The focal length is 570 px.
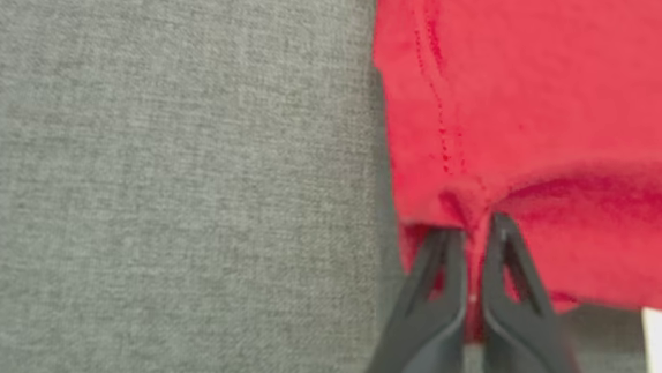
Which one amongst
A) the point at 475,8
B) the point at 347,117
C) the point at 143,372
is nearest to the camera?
the point at 143,372

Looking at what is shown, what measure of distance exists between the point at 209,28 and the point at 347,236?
62mm

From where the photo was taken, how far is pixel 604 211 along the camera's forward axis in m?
0.13

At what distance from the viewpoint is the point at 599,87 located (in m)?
0.16

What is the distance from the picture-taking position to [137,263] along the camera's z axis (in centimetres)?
12.7

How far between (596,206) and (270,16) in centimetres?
9.7

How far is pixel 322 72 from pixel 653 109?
0.10 meters

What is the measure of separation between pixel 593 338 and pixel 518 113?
64 mm

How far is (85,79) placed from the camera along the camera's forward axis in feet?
0.46

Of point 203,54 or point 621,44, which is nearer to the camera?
point 203,54

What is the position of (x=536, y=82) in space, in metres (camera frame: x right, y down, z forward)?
(0.059, -0.031, 0.157)

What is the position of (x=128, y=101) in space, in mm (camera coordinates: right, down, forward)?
(-44, -19, 139)

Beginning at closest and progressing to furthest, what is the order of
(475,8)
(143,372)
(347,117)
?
(143,372) < (347,117) < (475,8)

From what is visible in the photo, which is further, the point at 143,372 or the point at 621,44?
the point at 621,44

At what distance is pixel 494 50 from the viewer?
0.16m

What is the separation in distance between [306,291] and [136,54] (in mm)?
68

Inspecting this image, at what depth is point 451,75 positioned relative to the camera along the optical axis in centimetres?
15.2

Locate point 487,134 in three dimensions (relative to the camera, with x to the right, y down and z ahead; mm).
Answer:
(40, -14, 143)

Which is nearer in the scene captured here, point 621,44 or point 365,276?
point 365,276

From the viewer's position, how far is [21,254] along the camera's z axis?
12.5cm

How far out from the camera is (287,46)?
151 mm

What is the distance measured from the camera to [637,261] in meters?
0.13
